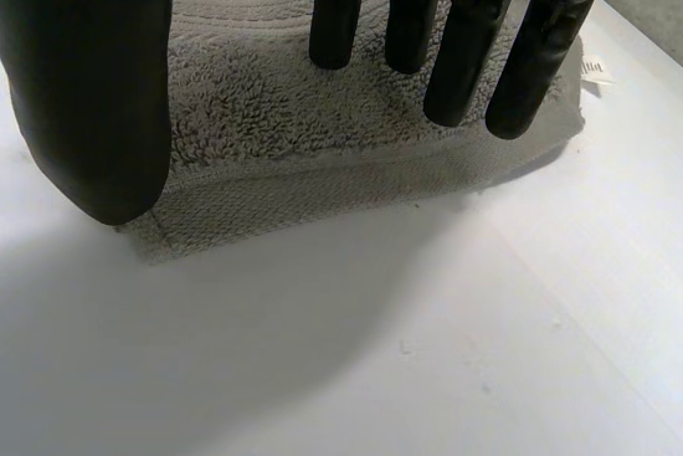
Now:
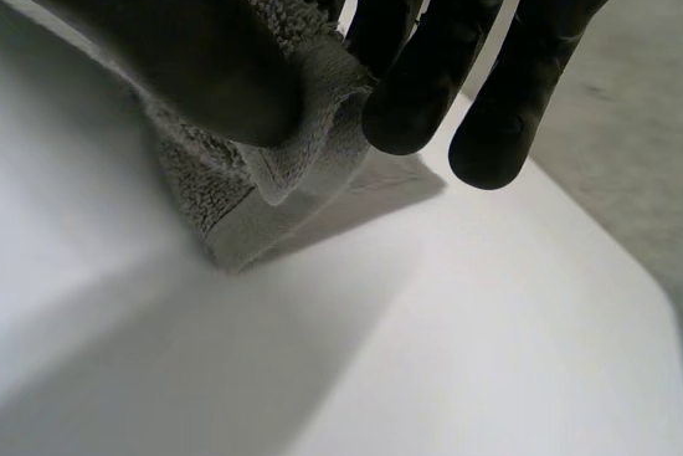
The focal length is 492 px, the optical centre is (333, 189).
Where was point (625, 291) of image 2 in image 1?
out of view
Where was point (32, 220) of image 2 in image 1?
[512, 271]
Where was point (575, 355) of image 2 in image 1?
out of view
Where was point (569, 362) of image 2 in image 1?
out of view
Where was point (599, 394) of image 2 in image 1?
out of view
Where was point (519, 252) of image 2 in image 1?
out of view
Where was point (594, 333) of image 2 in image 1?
out of view
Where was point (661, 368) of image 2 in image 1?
out of view
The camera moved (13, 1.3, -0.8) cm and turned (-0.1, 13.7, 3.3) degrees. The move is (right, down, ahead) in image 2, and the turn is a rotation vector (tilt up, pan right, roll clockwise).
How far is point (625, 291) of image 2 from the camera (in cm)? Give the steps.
Same point in image 1: out of view, so can't triangulate
Depth ≈ 49.8 cm
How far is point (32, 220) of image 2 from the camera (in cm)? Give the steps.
Same point in image 1: (512, 271)
Lens distortion: small
With the camera's turn undone = (512, 271) rotated by (0.1, -13.7, -3.3) degrees = (391, 259)
Parallax in x = 391 - 32 = 359 px
Pixels from centre = 391 - 333 = 58 px
Depth = (focal length × move right - pixels from centre × move ahead) / parallax = (492 × 13 - 58 × (-0.8)) / 359 = (6396 - (-46.4)) / 359 = 6442.4 / 359 = 17.9 cm
